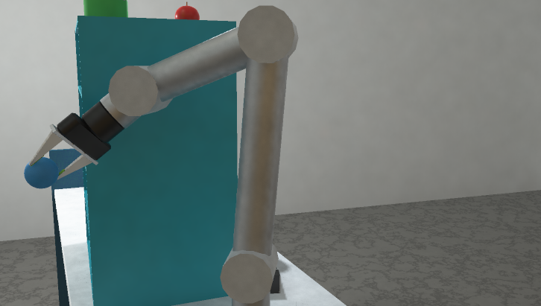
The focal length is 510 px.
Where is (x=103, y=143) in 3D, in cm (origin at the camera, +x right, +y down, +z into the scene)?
(-30.8, -1.8, 95.3)

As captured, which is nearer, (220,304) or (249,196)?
(249,196)

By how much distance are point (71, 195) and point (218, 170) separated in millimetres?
1194

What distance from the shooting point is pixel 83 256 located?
1.44 m

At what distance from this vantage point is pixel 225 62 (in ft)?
2.78

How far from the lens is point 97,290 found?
1.08 m

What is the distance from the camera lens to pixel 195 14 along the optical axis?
130.7 cm

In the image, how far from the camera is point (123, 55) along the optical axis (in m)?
1.02

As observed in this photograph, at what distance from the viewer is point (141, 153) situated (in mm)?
1066

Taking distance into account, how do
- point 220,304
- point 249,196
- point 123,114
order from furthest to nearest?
point 220,304
point 123,114
point 249,196

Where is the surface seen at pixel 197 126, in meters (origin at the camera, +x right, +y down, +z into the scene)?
(-0.155, -0.057, 1.099)

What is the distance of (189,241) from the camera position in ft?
3.72

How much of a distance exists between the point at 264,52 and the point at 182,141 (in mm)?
367

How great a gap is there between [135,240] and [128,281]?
0.09 metres

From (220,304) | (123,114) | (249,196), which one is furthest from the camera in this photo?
(220,304)

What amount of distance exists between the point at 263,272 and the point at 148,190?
13.82 inches

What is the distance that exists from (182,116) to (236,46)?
302 millimetres

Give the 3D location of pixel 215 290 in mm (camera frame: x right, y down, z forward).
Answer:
(-125, 314, 1176)

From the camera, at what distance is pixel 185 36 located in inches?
41.72

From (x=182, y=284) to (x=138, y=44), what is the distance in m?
0.53

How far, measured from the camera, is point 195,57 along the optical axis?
863 millimetres
